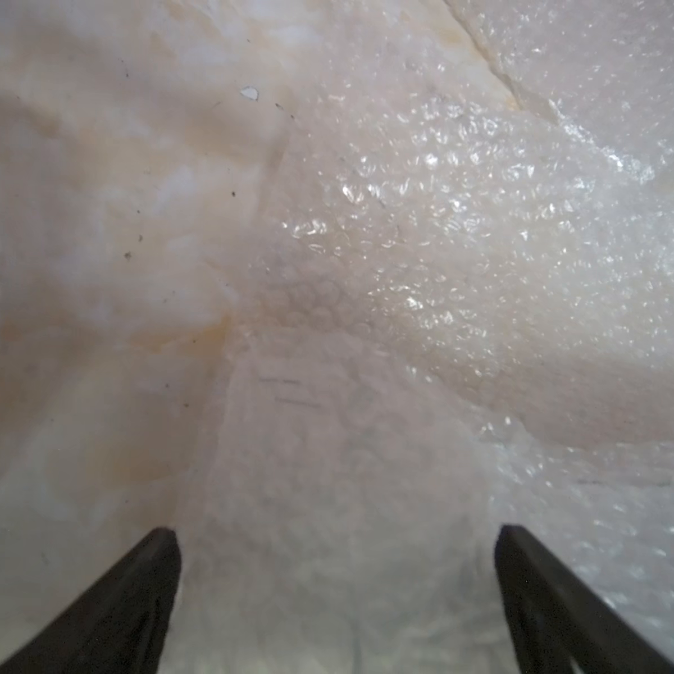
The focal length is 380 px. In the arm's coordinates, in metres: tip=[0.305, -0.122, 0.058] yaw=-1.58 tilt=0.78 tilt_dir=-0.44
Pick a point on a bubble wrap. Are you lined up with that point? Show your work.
Bubble wrap: at (454, 232)
Spot straight below the gripper: (282, 509)
Error right in the picture ≈ 0.081 m
Error up in the picture ≈ 0.115 m
Picture right, in the arm's axes = (cos(yaw), sin(yaw)) = (cos(-1.58), sin(-1.58)) = (-0.009, -1.000)
Picture up, in the arm's axes = (-sin(yaw), cos(yaw)) = (1.000, -0.009)
Move = error right × picture right + error up × picture up = 0.081 × (-0.009, -1.000) + 0.115 × (1.000, -0.009) = (0.114, -0.082) m
Target = tip + move = (0.305, -0.122) + (0.114, -0.082) = (0.419, -0.204) m
Length of the move = √(0.114² + (-0.082)²) = 0.140 m
Lined up (within 0.02 m)? 0.140 ≥ 0.02, so no
